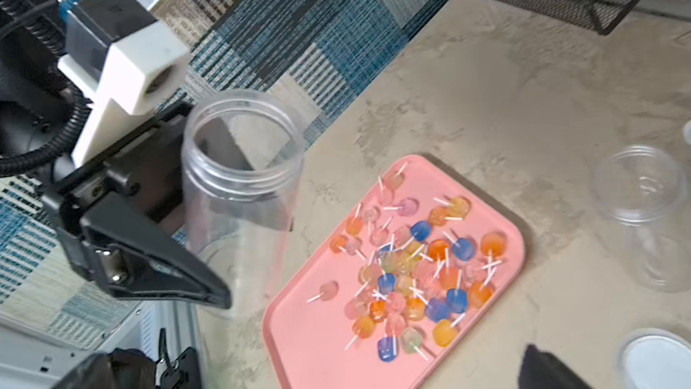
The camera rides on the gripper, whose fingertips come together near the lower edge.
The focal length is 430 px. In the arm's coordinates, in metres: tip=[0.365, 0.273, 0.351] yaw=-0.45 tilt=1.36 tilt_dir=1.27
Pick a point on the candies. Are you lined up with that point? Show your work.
Candies: at (417, 277)
Spot straight below the gripper: below the image
Error right in the image: about -0.100 m
Error up in the image: about 0.226 m
Image right, in the arm's axes = (cos(yaw), sin(yaw)) = (cos(-0.45), sin(-0.45)) = (0.900, -0.435)
Image up, in the arm's axes = (-sin(yaw), cos(yaw)) = (0.435, 0.900)
Move = error right * image right + error up * image up = -0.100 * (0.900, -0.435) + 0.226 * (0.435, 0.900) = (0.008, 0.247) m
New position = tip + move = (0.365, 0.273) + (0.008, 0.247) = (0.373, 0.520) m
Length of the move = sqrt(0.008^2 + 0.247^2) = 0.247 m
Lined up (within 0.02 m)? 0.247 >= 0.02, so no
